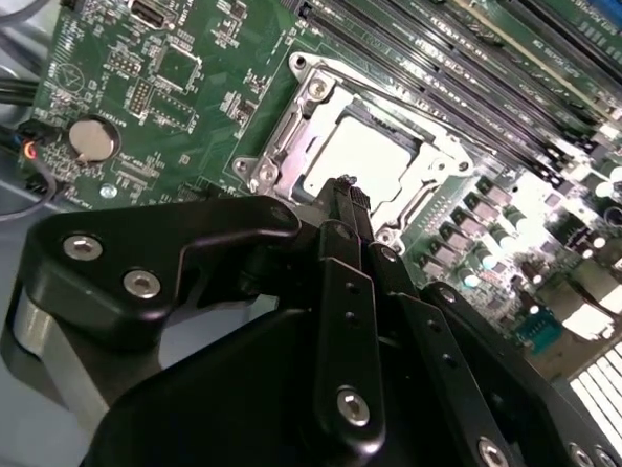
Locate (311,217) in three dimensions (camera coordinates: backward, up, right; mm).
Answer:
(-134, 5, 0)

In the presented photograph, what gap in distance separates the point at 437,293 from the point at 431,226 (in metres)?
0.108

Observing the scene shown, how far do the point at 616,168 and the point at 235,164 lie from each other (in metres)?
0.186

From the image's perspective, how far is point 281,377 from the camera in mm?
74

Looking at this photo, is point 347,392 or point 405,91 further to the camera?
point 405,91

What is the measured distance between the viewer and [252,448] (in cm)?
6.1

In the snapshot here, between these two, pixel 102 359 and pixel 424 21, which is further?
pixel 424 21

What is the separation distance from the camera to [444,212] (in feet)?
0.716

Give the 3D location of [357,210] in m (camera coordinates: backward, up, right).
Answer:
(-0.148, 0.008, 0.017)

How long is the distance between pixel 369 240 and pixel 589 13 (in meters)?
0.144

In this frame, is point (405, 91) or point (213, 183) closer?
point (405, 91)

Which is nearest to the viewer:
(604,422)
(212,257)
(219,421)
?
(219,421)

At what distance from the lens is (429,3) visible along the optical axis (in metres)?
0.169

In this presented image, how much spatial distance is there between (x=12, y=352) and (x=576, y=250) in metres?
0.246

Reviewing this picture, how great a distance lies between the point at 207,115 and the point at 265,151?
3.1 centimetres

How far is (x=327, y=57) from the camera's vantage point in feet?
0.588

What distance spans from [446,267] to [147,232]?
18.7cm

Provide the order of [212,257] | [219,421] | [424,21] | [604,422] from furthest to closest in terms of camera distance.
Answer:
[604,422] → [424,21] → [212,257] → [219,421]

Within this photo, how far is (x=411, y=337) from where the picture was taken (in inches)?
3.60

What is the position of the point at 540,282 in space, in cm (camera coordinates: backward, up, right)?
(-24.1, -2.8, 13.4)

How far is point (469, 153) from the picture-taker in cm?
20.3

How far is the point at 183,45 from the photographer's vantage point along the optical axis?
177mm

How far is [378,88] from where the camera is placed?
186 mm
